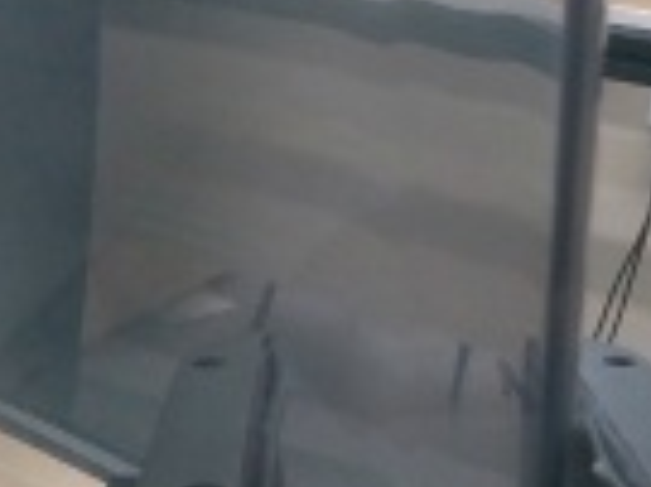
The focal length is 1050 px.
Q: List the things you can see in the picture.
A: A smoky see-through surface, a dark upright bar, two grey-blue gripper pieces with dark holes, and thin dark cords.
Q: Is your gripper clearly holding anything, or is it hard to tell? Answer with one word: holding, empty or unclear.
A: Unclear
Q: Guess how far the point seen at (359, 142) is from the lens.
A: Approx. 9.4 centimetres.
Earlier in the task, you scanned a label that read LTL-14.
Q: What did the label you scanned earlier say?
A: It said LTL-14.
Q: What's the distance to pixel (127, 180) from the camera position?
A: Approx. 12.7 centimetres.
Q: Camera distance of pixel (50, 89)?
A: Approx. 13.2 centimetres.
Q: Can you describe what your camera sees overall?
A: A smoky grey, see-through surface fills most of the blurry view, with a pale, streaked area showing through it. A dark upright bar stands toward the right, and two grey-blue pieces with dark holes stick up from the bottom edge. Thin dark cords show at the far right.
